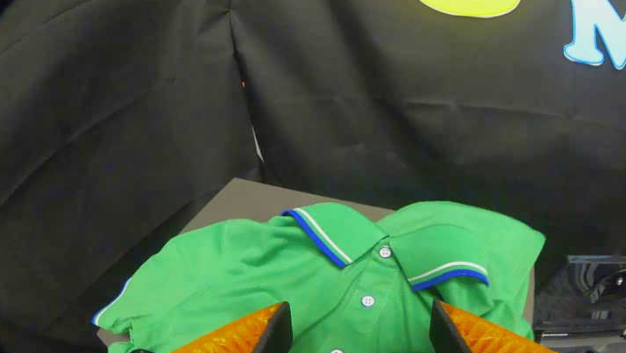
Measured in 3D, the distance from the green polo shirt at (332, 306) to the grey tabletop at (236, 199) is 19.7 centimetres.
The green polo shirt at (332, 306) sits 17.2 centimetres from the camera.
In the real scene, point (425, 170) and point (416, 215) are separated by 59.8 centimetres, point to point.
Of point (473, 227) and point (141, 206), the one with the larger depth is point (141, 206).
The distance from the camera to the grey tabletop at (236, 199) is 32.5 centimetres.
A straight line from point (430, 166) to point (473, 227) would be 59.5 centimetres long.
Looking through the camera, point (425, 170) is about 77.7 centimetres away.
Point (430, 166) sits 76.3 centimetres from the camera.
